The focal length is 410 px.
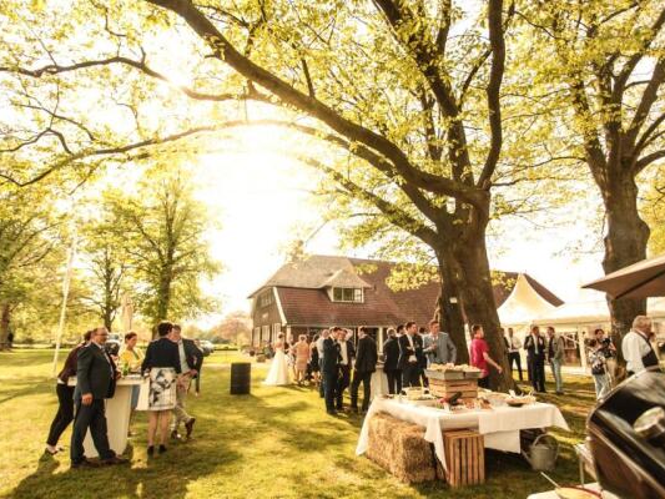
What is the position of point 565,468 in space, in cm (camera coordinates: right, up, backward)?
(352, -330, -622)

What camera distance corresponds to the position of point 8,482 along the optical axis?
6102 mm

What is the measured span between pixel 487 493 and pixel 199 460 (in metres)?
4.64

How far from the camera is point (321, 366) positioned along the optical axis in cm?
1428

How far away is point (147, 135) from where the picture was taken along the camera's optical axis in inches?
423

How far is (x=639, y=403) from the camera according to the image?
162 cm

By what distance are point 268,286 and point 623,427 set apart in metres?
33.0

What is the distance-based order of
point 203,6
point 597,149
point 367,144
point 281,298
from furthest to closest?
point 281,298 → point 597,149 → point 203,6 → point 367,144

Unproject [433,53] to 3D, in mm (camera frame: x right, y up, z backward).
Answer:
(2030, 3938, -8299)

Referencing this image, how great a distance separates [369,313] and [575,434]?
25.4 metres

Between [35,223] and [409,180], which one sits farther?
[35,223]

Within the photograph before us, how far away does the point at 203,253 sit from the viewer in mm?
32644

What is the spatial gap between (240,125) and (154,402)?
609 cm

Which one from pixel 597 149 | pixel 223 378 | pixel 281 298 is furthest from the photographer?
pixel 281 298

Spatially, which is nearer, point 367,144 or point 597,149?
point 367,144

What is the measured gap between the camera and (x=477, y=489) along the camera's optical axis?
551cm

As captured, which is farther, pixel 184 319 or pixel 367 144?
pixel 184 319

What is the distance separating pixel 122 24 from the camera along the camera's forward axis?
28.4 ft

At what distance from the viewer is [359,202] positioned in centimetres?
1406

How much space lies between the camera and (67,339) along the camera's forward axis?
2961 inches

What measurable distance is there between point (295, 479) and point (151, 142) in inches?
317

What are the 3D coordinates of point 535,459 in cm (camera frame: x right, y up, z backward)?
(303, -313, -615)

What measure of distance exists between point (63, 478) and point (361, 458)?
4623 mm
